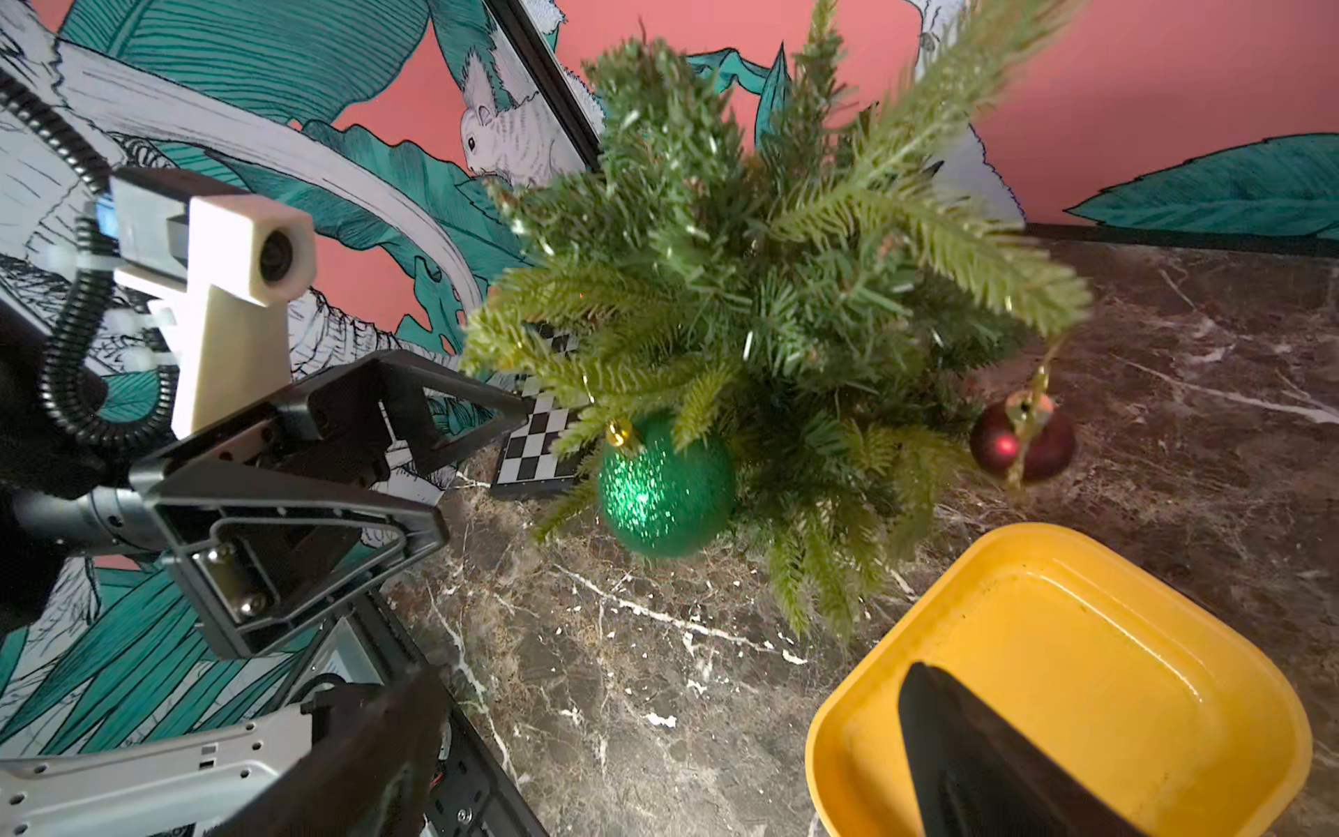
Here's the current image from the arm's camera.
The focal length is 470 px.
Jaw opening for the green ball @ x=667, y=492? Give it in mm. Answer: 53 mm.
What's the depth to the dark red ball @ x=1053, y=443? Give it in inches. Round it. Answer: 5 in.
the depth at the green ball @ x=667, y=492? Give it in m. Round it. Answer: 0.17 m.
